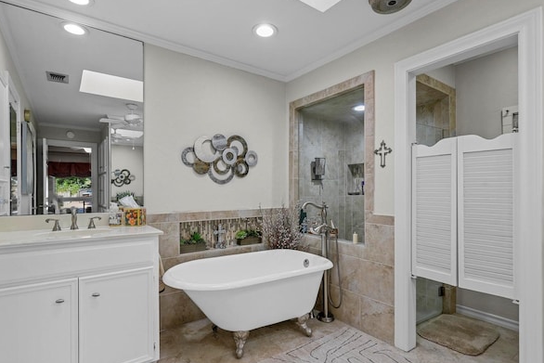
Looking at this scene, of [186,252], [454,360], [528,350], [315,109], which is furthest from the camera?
[315,109]

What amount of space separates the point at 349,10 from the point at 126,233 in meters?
2.33

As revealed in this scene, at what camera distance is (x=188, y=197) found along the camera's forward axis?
9.75 ft

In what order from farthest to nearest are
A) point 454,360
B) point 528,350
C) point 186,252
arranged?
point 186,252 → point 454,360 → point 528,350

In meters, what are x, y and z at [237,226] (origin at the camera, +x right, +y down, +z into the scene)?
(-0.39, 0.50, 3.35)

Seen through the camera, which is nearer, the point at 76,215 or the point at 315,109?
the point at 76,215

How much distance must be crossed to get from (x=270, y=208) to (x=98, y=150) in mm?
1875

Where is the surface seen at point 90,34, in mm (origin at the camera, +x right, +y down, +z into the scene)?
(-1484, -1197, 2448)

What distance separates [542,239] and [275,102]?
2.75 m

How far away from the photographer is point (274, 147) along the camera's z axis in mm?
3628

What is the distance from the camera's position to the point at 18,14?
216cm

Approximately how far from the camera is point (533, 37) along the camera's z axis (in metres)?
1.82

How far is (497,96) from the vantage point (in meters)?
3.08

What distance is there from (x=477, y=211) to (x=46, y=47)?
11.3 feet

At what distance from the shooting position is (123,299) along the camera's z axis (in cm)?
201

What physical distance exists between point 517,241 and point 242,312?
1.87m

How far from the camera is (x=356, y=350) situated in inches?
96.0

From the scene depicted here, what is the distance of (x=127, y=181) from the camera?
2.63 meters

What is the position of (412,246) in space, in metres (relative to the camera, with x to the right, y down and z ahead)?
(1.13, 0.52, 2.46)

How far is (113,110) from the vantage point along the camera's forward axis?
2.62m

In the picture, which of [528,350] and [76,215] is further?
[76,215]

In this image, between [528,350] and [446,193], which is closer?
[528,350]

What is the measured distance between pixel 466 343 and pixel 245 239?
2190mm
